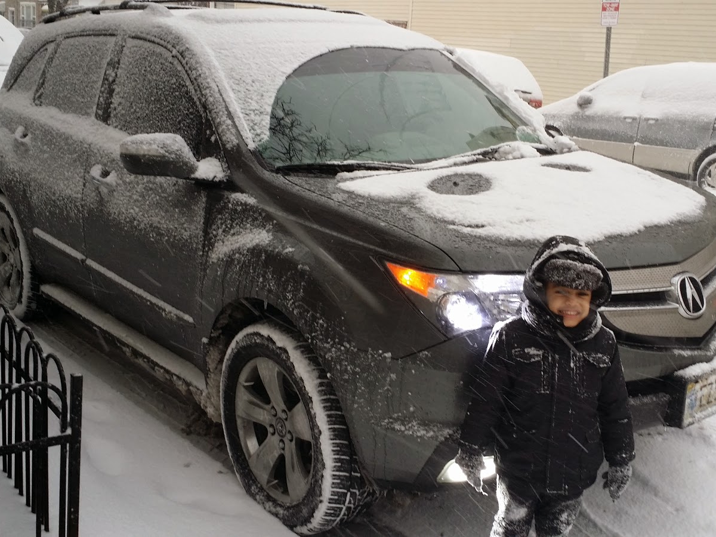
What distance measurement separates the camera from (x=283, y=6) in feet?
14.1

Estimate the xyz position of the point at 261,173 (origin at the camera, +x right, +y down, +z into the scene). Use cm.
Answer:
(-37, -36, 306)

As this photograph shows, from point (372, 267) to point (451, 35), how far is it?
20.9 metres

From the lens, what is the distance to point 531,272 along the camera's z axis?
2295mm

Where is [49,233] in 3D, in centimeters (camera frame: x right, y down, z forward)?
(-165, -19, 438)

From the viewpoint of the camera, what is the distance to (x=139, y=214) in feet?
11.7

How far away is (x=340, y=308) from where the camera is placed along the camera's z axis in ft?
8.52

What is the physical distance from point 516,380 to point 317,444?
76cm

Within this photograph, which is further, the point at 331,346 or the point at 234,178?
the point at 234,178

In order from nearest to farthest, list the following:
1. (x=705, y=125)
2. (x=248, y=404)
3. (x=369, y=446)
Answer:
(x=369, y=446) < (x=248, y=404) < (x=705, y=125)

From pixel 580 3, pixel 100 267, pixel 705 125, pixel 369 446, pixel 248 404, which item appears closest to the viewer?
pixel 369 446

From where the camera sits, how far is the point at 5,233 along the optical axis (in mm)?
4974

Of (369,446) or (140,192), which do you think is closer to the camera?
(369,446)

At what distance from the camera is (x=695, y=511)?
10.3 feet

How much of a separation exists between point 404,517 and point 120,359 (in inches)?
84.5

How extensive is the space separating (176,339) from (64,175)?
1.29 meters

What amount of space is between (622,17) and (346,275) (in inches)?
692

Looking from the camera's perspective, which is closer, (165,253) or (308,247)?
(308,247)

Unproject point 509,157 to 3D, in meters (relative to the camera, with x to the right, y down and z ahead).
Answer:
(0.70, -0.51, 3.65)

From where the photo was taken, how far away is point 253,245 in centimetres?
295

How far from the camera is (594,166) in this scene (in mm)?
3652

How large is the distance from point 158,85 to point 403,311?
1.85 m

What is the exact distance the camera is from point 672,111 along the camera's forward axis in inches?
414
